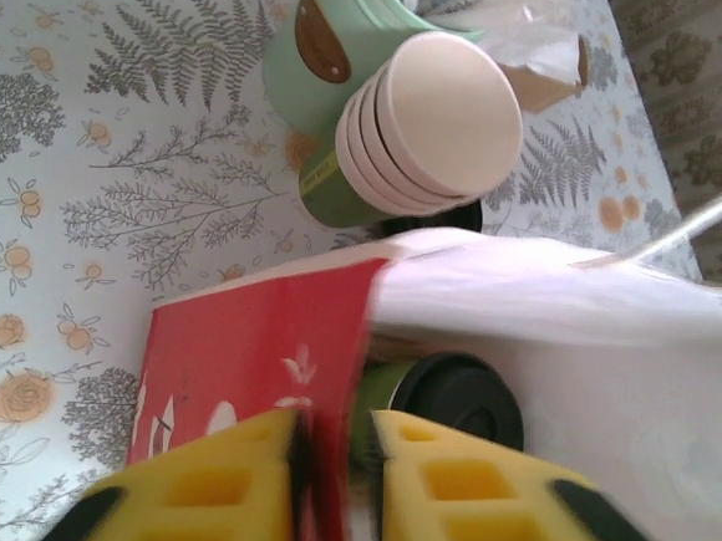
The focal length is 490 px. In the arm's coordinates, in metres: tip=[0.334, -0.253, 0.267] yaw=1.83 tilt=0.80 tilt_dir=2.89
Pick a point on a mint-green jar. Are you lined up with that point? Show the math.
Mint-green jar: at (350, 23)
Where the gripper would land if lowered vertically: (163, 387)
Offset right in the image ~ 0.072 m
Offset up in the image ~ 0.202 m
Image right, in the arm's axes = (cos(yaw), sin(yaw)) = (cos(1.83), sin(1.83)) = (-0.256, 0.967)
Image up, in the arm's axes = (-sin(yaw), cos(yaw)) = (-0.967, -0.256)
Move = offset right * image right + offset up * image up = 0.072 * (-0.256, 0.967) + 0.202 * (-0.967, -0.256) = (-0.214, 0.018) m
Target = tip + move = (0.334, -0.253) + (-0.214, 0.018) = (0.120, -0.235) m
Distance to move = sqrt((-0.214)**2 + 0.018**2) = 0.215 m
Lined up (within 0.02 m)? 0.215 >= 0.02, so no
